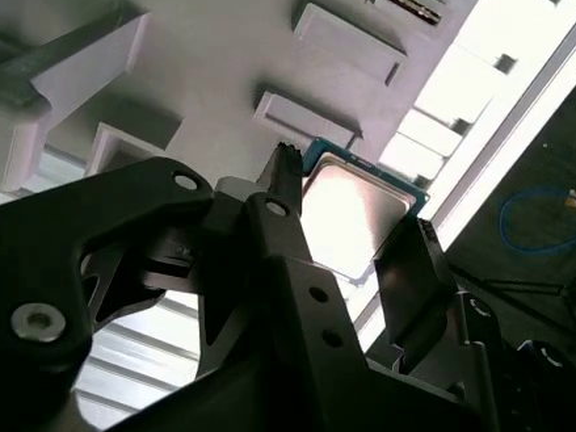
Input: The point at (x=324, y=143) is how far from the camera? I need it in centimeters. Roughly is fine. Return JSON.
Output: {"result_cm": 14}
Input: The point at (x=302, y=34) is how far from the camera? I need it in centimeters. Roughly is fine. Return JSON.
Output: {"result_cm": 26}
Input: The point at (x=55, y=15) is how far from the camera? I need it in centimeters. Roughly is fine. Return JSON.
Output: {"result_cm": 27}
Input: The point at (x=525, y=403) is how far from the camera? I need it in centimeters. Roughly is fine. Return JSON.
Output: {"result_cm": 9}
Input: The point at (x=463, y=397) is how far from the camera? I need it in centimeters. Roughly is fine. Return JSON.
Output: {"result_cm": 9}
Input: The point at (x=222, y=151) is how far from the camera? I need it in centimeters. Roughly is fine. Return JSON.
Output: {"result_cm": 30}
